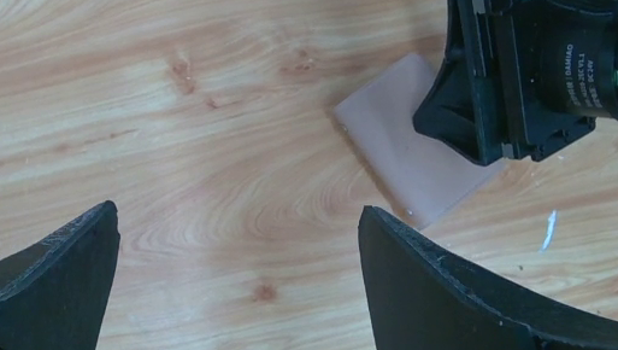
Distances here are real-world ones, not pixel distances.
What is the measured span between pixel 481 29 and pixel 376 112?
124 mm

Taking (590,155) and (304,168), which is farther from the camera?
(590,155)

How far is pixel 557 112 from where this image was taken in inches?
10.79

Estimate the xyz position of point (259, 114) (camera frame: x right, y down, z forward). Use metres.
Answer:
(-0.037, -0.045, 0.382)

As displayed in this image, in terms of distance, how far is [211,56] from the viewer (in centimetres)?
38.2

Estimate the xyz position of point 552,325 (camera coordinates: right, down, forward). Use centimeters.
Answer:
(3.3, 2.0, 7.6)

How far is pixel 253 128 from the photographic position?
38.0 centimetres

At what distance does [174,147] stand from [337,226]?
0.430 ft

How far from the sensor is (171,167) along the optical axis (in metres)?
0.370

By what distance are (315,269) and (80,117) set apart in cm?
20.4

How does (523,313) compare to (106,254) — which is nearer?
(523,313)

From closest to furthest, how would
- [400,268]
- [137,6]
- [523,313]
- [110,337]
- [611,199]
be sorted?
[523,313]
[400,268]
[110,337]
[137,6]
[611,199]

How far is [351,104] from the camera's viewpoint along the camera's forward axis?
0.383 meters

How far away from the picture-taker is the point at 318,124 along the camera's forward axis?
386mm

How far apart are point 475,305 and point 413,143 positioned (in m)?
0.305

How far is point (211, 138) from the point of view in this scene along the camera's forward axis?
0.376 m

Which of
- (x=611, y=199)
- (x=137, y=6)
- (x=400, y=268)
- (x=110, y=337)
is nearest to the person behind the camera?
(x=400, y=268)

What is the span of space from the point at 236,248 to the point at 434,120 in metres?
0.159

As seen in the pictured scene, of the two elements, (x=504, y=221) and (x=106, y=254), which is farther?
(x=504, y=221)

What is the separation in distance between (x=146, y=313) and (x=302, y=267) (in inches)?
4.53

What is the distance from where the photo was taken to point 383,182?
386 millimetres

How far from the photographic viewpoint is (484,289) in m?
0.093

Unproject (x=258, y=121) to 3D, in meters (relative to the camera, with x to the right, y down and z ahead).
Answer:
(-0.038, -0.040, 0.381)
